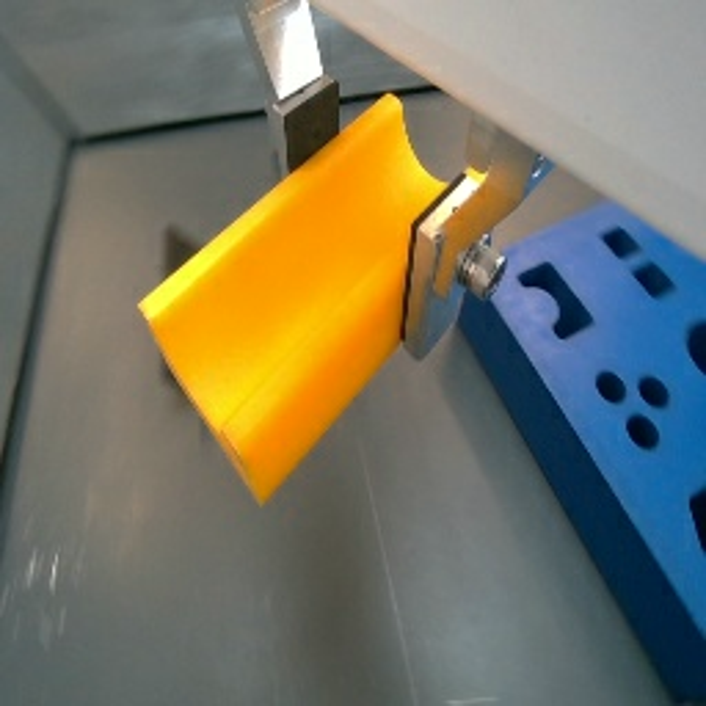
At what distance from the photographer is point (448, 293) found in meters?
0.13

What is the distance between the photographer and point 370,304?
138 millimetres

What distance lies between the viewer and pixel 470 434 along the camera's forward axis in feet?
1.03

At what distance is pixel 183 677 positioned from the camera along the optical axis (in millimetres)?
245

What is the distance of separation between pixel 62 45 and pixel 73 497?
387 mm

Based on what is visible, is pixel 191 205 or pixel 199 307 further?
pixel 191 205

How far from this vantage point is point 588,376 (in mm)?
276

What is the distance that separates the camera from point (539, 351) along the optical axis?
0.933 ft

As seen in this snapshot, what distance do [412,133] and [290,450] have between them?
414 millimetres

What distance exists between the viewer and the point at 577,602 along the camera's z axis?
10.30 inches

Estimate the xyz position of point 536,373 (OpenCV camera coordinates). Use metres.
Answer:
(0.124, 0.010, 0.279)

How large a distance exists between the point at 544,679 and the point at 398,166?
0.752ft

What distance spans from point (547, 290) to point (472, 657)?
8.11 inches

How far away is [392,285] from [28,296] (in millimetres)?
361

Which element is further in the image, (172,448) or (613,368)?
(172,448)

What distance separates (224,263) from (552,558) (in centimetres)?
25.2

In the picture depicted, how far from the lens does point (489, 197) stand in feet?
0.37

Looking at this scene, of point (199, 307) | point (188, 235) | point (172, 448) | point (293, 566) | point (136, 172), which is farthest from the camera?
point (136, 172)

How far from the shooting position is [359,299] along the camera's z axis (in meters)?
0.14

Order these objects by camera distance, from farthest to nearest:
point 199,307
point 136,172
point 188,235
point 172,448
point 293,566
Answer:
point 136,172 → point 188,235 → point 172,448 → point 293,566 → point 199,307

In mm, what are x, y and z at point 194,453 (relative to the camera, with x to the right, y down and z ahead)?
(-108, 54, 309)

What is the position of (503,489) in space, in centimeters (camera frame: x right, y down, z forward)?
(10.9, 7.0, 29.5)

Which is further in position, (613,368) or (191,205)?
(191,205)
